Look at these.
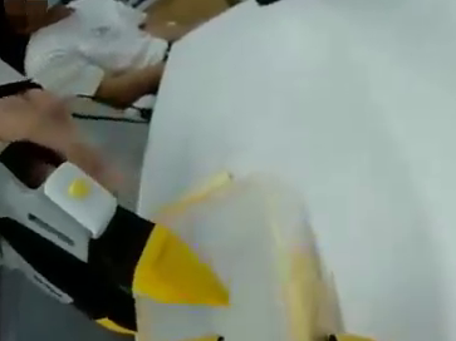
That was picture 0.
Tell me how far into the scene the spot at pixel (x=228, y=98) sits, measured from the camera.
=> about 33.6 centimeters
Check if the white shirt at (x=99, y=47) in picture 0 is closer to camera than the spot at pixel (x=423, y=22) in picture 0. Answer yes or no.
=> no
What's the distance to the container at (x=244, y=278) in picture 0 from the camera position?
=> about 20.4 centimeters
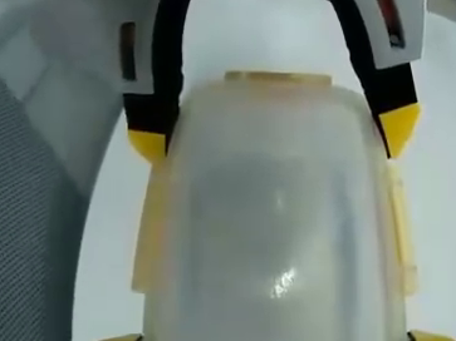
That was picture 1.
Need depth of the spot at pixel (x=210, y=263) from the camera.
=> about 12.6 centimeters
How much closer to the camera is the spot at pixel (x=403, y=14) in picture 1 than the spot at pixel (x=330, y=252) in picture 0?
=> 11.1 centimeters
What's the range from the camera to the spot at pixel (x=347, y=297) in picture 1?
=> about 10.9 centimeters
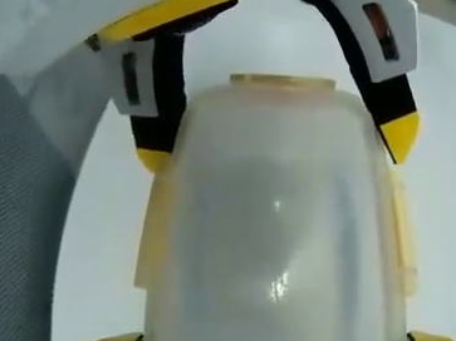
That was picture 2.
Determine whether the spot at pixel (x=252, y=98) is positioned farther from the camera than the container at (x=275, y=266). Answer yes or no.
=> yes
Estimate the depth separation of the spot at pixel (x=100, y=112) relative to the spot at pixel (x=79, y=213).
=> about 6.5 centimeters
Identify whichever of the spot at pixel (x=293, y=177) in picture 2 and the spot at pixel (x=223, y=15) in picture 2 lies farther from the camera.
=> the spot at pixel (x=223, y=15) in picture 2
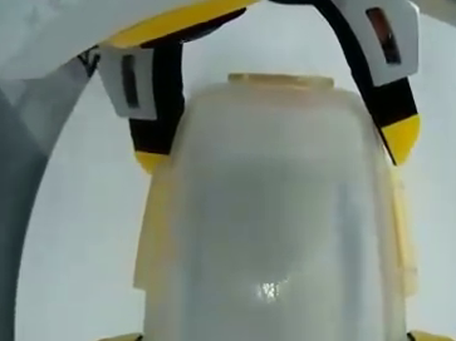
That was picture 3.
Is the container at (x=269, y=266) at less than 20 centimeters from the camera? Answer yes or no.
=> yes
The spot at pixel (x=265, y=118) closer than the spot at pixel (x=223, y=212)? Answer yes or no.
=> no
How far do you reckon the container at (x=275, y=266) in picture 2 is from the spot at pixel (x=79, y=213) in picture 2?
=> about 17.6 centimeters
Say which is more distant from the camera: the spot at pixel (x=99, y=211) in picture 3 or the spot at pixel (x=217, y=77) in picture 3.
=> the spot at pixel (x=217, y=77) in picture 3
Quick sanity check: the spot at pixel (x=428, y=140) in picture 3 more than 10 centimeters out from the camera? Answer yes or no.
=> yes
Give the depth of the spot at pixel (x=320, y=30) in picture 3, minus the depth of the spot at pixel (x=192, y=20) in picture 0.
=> -125.4 centimeters
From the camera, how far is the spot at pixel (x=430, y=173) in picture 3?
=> about 18.2 centimeters
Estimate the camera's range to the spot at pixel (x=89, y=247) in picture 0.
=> about 8.6 centimeters
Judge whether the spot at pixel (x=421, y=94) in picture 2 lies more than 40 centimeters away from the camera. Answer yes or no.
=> no
